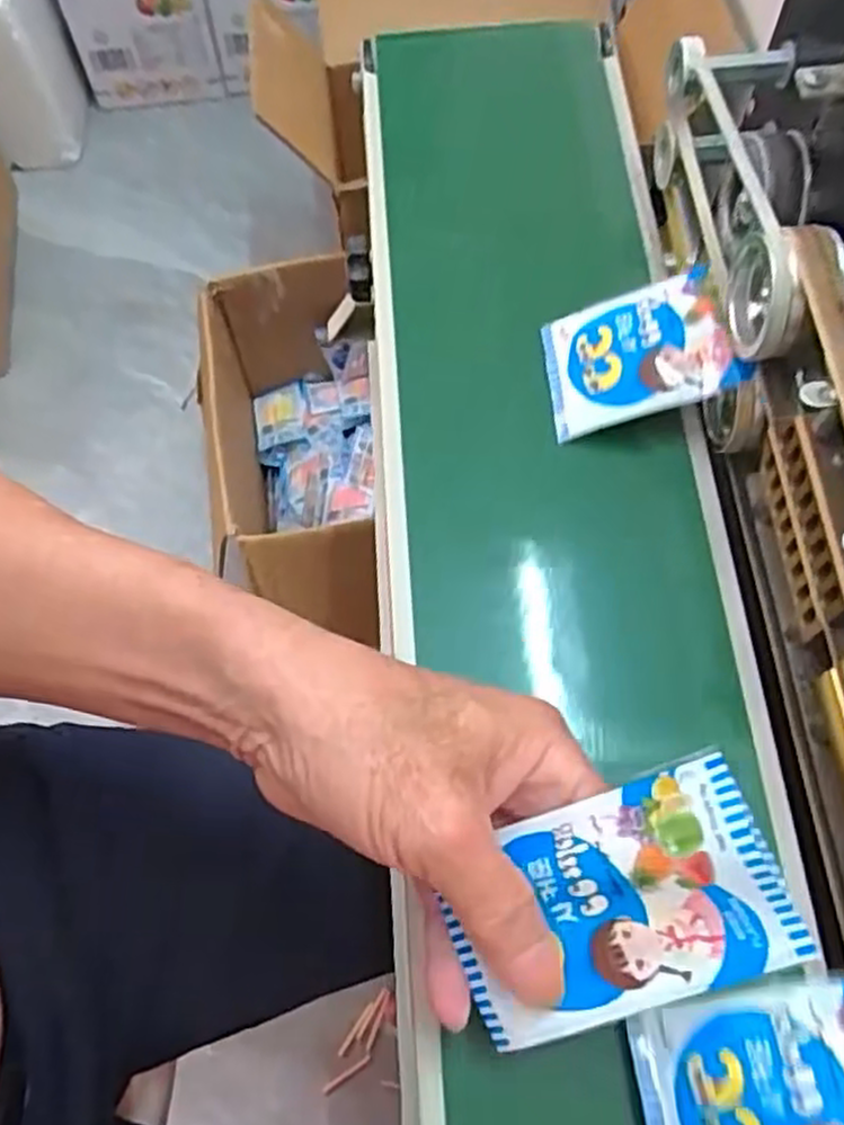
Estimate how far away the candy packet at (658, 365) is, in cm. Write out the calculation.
Edges: (556, 439), (750, 364)
Actual size ≈ 9.6 cm
Size in the image = √((750 - 556)² + (439 - 364)²) = 208 px
Focal length ≈ 830 px
Distance = focal length · actual size / size in the image = 830 · 9.6 / 208 = 38.3 cm
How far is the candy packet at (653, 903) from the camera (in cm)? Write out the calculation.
Edges: (460, 963), (774, 855)
Actual size ≈ 10.0 cm
Size in the image = √((774 - 460)² + (963 - 855)²) = 332 px
Distance = focal length · actual size / size in the image = 830 · 10.0 / 332 = 25.0 cm
